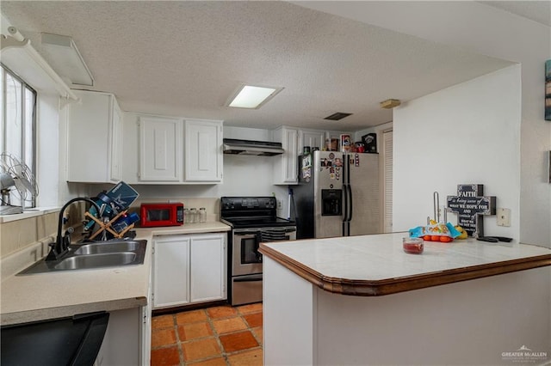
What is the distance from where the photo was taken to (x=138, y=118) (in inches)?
126

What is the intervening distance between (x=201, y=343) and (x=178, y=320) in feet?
1.81

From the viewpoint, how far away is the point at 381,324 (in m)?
1.37

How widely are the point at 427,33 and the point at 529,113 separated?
1.01 m

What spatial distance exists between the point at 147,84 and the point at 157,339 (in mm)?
2210

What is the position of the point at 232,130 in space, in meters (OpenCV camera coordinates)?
(-0.60, -0.74, 3.97)

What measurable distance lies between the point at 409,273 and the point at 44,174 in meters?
2.52

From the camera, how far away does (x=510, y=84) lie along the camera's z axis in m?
1.92

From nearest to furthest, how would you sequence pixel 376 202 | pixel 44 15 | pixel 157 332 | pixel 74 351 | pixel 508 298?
1. pixel 74 351
2. pixel 44 15
3. pixel 508 298
4. pixel 157 332
5. pixel 376 202

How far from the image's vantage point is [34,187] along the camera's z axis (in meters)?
1.83

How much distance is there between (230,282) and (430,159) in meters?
2.45

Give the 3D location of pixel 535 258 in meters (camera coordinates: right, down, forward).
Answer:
(1.36, 0.39, 1.48)

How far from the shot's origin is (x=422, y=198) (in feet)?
8.39

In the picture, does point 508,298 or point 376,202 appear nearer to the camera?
point 508,298

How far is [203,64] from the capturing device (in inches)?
77.3

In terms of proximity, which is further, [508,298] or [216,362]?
[216,362]

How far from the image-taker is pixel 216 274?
3221 millimetres

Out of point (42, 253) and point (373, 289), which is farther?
point (42, 253)

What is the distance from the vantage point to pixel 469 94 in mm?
2189

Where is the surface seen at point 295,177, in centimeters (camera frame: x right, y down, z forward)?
(29, -8, 400)

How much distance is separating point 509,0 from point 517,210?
126 centimetres

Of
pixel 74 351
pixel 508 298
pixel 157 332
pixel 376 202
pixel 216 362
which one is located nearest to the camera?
pixel 74 351

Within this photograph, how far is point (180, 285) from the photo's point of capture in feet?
10.1
